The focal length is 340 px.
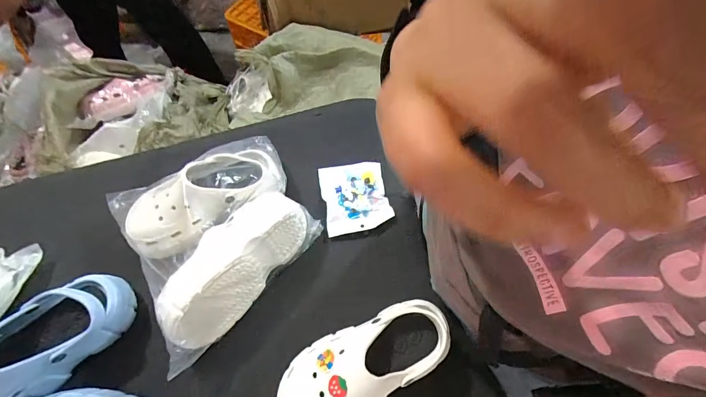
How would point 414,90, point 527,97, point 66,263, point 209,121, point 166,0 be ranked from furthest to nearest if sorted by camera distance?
point 166,0 > point 209,121 > point 66,263 > point 414,90 > point 527,97

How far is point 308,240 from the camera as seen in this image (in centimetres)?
57.4

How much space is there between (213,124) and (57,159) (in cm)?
39.6

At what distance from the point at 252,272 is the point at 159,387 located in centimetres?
19.7

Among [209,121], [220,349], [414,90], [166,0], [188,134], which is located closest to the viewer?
[414,90]

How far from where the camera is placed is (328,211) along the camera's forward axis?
1.988ft

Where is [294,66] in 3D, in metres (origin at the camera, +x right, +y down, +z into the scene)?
(-0.174, -0.392, 1.021)

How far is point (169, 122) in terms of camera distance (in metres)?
0.933

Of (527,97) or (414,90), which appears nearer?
(527,97)

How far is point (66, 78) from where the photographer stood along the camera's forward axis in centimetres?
102.4

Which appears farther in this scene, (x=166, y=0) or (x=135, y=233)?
(x=166, y=0)

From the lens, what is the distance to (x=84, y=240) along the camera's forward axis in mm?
598

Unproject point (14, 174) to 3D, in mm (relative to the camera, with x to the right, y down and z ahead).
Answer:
(-1260, -91, 1283)

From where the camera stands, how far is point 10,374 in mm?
416

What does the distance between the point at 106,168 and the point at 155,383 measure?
402 millimetres

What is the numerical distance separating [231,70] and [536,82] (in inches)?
78.10

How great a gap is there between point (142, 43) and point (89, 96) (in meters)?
1.009

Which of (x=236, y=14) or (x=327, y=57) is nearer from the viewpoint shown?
(x=327, y=57)

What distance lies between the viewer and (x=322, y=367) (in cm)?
43.3

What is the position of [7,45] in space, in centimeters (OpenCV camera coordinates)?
(-117.3, -52.0, 117.1)

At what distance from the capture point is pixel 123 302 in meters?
0.503

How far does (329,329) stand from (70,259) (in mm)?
465

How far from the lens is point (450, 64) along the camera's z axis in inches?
3.20
